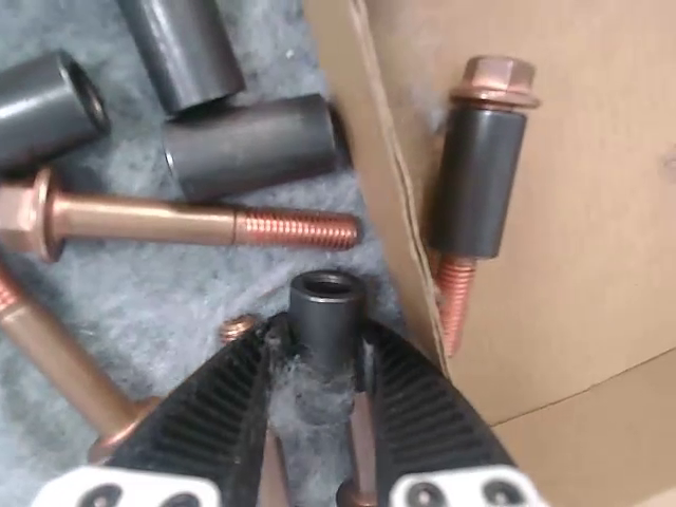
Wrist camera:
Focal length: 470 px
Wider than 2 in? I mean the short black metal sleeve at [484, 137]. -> No
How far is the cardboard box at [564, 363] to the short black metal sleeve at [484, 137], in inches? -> That's roughly 3.7 in.
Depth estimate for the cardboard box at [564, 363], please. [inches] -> Somewhere near 6.6 in.
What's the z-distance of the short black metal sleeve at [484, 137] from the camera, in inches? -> It's 4.8 in away.
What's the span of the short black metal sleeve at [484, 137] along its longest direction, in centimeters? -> Looks like 3.8 cm.
